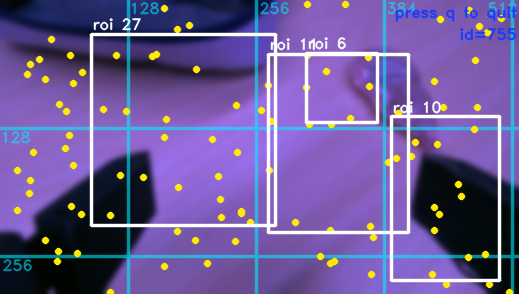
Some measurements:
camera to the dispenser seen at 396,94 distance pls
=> 19.5 cm
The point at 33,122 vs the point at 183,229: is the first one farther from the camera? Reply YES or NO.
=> YES
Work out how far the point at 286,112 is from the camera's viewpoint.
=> 19.1 cm
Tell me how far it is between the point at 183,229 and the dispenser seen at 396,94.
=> 17.2 cm
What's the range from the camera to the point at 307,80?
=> 21.0 cm
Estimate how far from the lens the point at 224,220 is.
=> 14.7 cm
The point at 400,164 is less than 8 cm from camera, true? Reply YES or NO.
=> NO
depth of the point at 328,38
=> 24.1 cm
